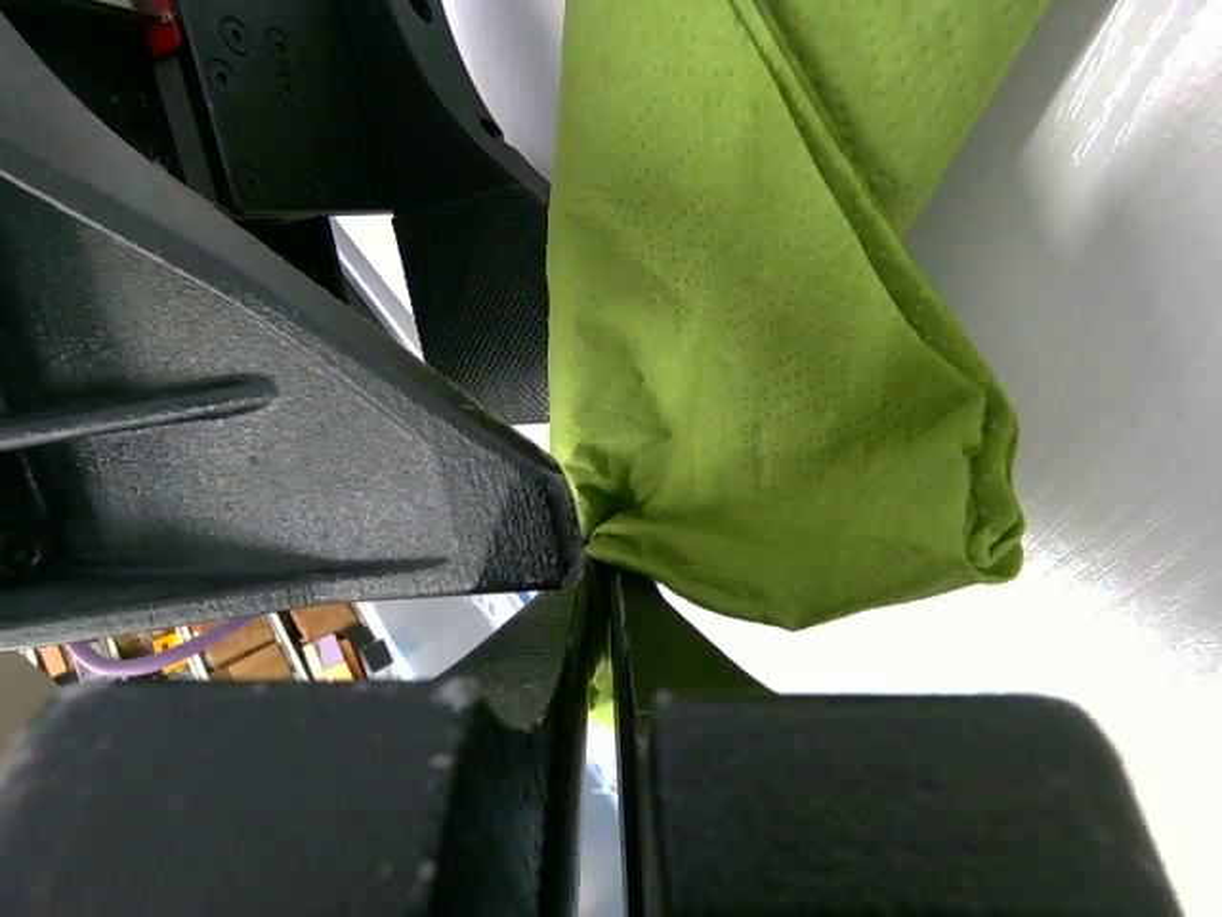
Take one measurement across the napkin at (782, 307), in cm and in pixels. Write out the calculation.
Physical size: about 6.3 cm
Opposite edges: (550, 297), (954, 316)
Size in the image = sqrt((954 - 550)^2 + (316 - 297)^2) = 404 px
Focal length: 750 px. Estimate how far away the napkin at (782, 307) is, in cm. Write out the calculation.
Depth = focal length * physical size / size in the image = 750 * 6.3 / 404 = 11.7 cm
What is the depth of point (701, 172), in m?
0.109
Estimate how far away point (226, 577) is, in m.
0.081
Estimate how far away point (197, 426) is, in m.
0.077
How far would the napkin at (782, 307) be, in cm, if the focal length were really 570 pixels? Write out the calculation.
Depth = focal length * physical size / size in the image = 570 * 6.3 / 404 = 8.9 cm
